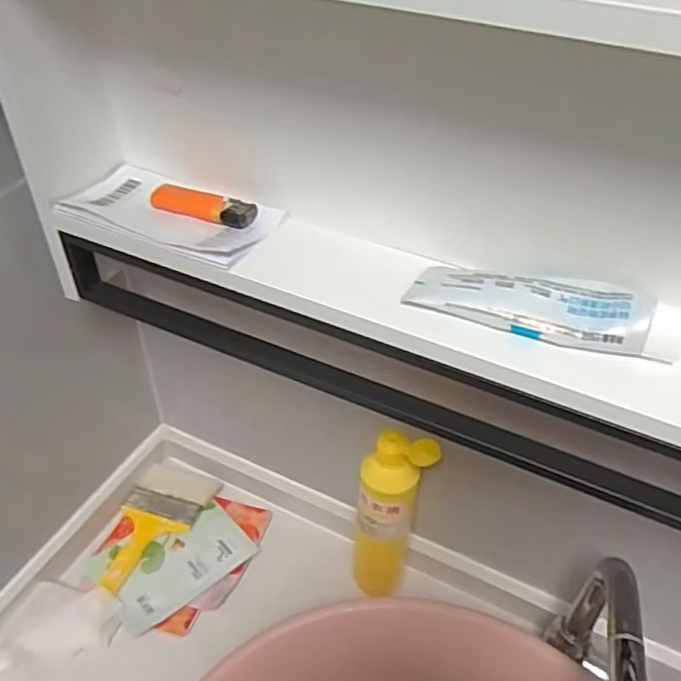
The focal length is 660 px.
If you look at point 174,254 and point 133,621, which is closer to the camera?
point 174,254

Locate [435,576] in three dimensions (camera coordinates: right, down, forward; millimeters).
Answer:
(104, 258, 710)

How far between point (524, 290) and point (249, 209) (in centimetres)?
21.6

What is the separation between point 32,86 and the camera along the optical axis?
1.534 ft

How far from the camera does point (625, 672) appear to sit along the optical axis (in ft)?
1.38

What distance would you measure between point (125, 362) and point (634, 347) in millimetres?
534

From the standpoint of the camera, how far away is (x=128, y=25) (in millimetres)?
500

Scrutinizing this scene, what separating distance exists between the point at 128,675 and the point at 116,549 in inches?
5.43

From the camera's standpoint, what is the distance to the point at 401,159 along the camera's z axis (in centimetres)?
65.0

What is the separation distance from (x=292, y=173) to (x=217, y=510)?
0.39m

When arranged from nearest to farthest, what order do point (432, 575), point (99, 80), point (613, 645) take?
point (613, 645)
point (99, 80)
point (432, 575)

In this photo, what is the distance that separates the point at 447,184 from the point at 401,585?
42.9 cm

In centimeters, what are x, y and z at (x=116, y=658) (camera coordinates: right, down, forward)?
(-22.3, 31.8, 64.7)

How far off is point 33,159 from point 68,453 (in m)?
0.34

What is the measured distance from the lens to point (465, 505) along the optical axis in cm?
69.7

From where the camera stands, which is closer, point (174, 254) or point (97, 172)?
point (174, 254)

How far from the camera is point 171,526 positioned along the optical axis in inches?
29.51

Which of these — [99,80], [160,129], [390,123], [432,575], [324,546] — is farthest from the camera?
[324,546]

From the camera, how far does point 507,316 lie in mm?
405

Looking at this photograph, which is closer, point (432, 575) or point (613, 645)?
point (613, 645)

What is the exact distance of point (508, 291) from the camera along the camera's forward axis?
0.41 metres

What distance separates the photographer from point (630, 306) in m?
0.39

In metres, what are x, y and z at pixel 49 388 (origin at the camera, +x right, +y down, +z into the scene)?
(-0.292, 0.048, 0.660)
